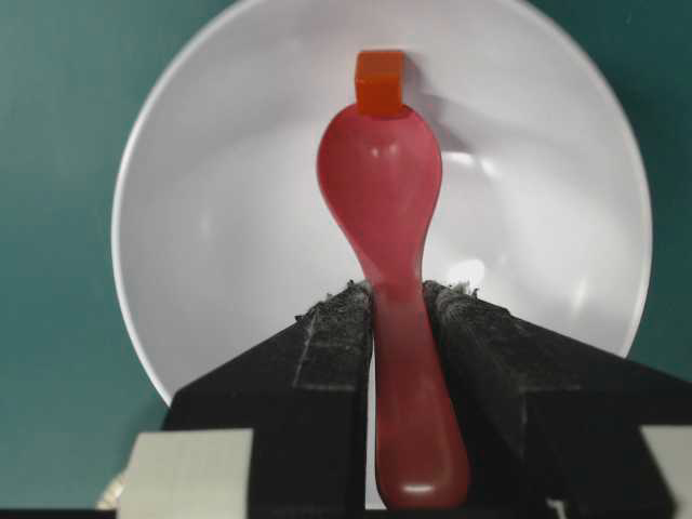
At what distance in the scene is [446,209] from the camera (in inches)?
9.90

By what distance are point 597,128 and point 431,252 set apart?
0.077 m

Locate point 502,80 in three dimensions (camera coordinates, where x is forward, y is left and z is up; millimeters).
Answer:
(217, -50, 58)

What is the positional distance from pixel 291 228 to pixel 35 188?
110mm

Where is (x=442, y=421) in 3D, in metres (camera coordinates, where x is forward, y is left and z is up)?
(0.118, -0.017, -0.025)

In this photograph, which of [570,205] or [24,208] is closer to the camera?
[570,205]

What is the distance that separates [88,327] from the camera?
0.285 m

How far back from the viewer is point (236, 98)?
224 mm

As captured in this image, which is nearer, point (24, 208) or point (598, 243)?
point (598, 243)

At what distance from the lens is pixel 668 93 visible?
0.250 metres

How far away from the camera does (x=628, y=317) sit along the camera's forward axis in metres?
0.193

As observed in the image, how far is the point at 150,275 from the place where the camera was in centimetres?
21.9

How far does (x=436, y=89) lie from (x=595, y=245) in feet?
0.241

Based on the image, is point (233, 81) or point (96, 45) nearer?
point (233, 81)

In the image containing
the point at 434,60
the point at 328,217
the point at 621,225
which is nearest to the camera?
the point at 621,225

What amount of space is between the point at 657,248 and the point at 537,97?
0.083 m

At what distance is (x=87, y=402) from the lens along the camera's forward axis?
0.288 meters

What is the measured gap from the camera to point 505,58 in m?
0.209

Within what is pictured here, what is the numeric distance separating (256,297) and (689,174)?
161 millimetres

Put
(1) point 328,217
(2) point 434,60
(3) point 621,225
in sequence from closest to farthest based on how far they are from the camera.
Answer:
(3) point 621,225 < (2) point 434,60 < (1) point 328,217

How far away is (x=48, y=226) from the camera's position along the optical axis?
11.18 inches

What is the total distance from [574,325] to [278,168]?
0.374ft

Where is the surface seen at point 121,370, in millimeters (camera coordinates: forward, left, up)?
(285, 89, -41)
